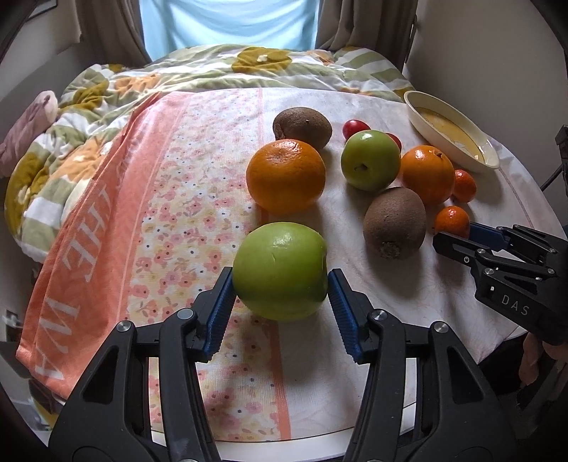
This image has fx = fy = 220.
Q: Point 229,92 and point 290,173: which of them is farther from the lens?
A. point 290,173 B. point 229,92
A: B. point 229,92
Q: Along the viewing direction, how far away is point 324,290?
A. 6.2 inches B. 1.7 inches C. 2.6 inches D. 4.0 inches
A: D. 4.0 inches
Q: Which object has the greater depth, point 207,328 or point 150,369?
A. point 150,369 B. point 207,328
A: A. point 150,369
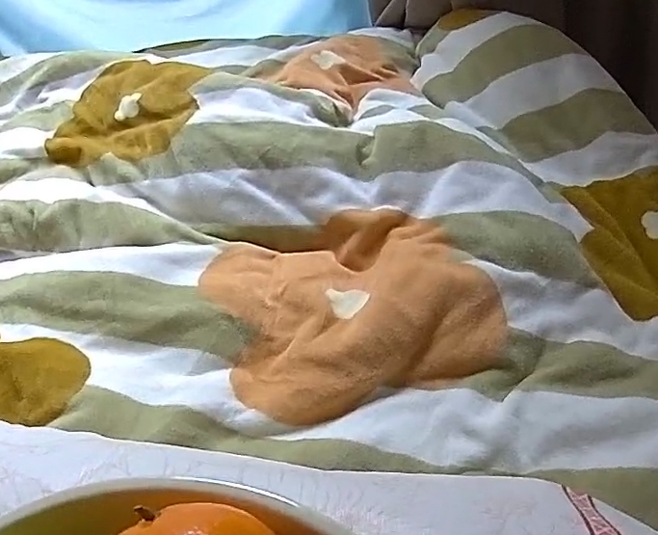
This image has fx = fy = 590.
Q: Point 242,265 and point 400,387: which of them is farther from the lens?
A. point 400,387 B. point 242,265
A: B. point 242,265
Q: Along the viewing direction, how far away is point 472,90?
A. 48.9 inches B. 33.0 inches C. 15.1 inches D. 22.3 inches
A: B. 33.0 inches
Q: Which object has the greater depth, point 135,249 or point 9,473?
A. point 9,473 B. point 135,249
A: B. point 135,249
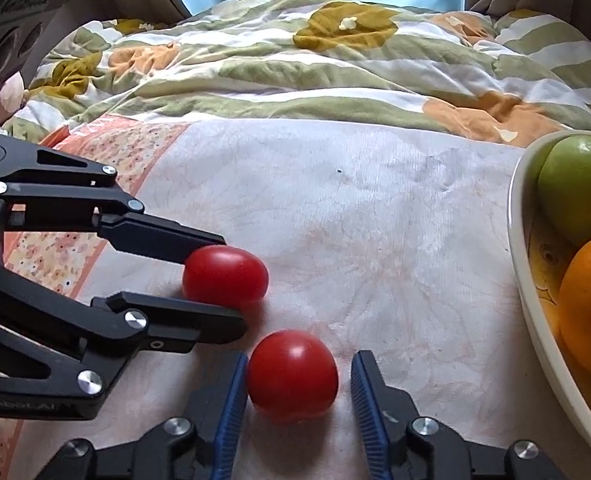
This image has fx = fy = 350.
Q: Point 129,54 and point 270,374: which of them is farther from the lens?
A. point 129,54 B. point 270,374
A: A. point 129,54
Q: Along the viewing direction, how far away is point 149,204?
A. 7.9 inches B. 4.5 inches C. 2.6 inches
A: A. 7.9 inches
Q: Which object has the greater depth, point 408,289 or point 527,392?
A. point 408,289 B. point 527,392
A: A. point 408,289
